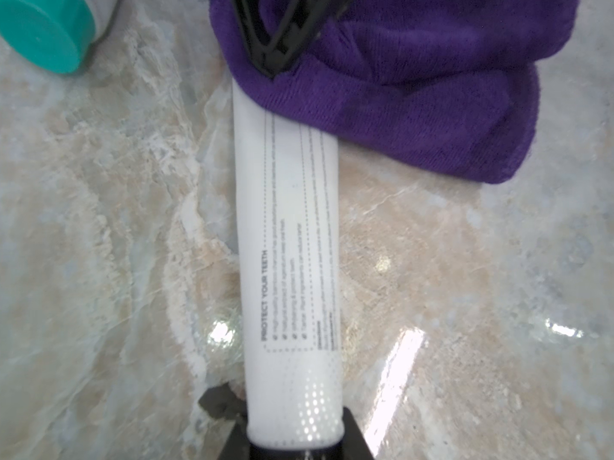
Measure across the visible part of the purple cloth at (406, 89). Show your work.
Actual size ≈ 12.8 cm
Edges: (243, 89), (538, 89)
Size in the image = 538 - 243 = 295 px
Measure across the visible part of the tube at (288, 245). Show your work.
Actual size ≈ 10.7 cm
Edges: (285, 118), (294, 450)
Size in the image = √((294 - 285)² + (450 - 118)²) = 332 px
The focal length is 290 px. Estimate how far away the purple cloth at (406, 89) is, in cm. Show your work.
Distance = focal length × actual size / size in the image = 290 × 12.8 / 295 = 12.6 cm
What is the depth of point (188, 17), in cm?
13.7
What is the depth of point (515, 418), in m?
0.11
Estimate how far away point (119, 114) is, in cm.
12.2
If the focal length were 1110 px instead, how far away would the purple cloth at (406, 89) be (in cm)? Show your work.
Distance = focal length × actual size / size in the image = 1110 × 12.8 / 295 = 48.2 cm
